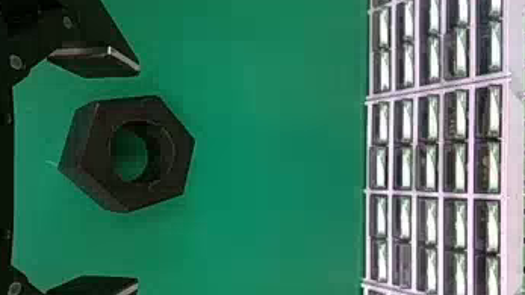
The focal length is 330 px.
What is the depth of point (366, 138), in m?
0.590
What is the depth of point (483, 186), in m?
0.463
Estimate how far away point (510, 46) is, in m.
0.463
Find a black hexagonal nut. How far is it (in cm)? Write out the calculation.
Pixel: (142, 115)
Edge pixels: (114, 211), (139, 97)
Apparent span = √((139 − 114)² + (211 − 97)²) = 117 px
True span ≈ 9.1 cm
Distance = focal length × true span ÷ apparent span = 330 × 9.1 ÷ 117 = 25.7 cm
